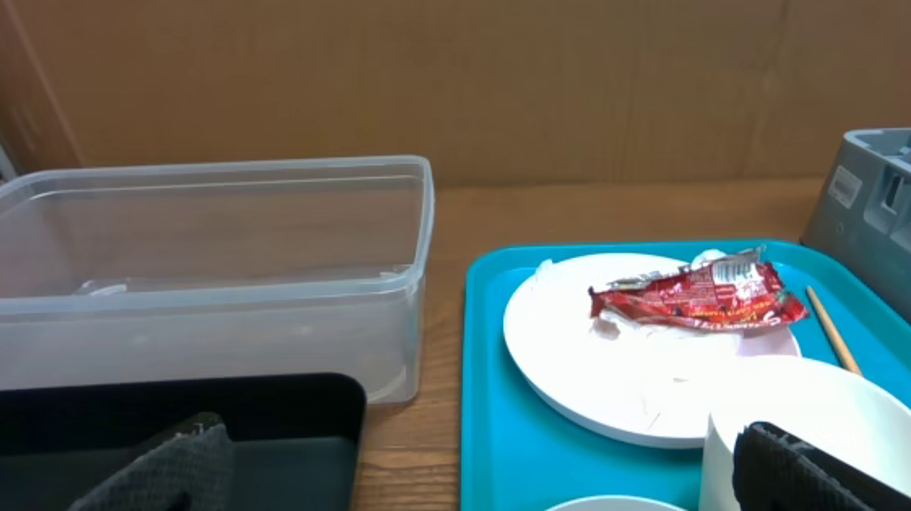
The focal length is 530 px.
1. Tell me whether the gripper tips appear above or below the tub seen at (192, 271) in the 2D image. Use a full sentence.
The gripper tips appear below the tub seen at (192, 271) in the 2D image.
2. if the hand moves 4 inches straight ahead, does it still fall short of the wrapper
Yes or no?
Yes.
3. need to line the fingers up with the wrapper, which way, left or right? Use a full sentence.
With the gripper as reference, the wrapper sits to the right.
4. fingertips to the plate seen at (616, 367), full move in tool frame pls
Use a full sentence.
Using the gripper's own axes, the move from the fingertips to the plate seen at (616, 367) is 3.4 inches right, 5.6 inches down and 8.1 inches forward.
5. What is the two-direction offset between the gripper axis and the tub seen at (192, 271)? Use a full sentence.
In the tool frame, pointing the fingers straight at the tub seen at (192, 271) calls for a shift of 9.7 inches left and 5.2 inches down.
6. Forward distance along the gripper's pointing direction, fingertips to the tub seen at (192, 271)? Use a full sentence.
The fingertips would draw even with the tub after a forward move of 12.5 inches.
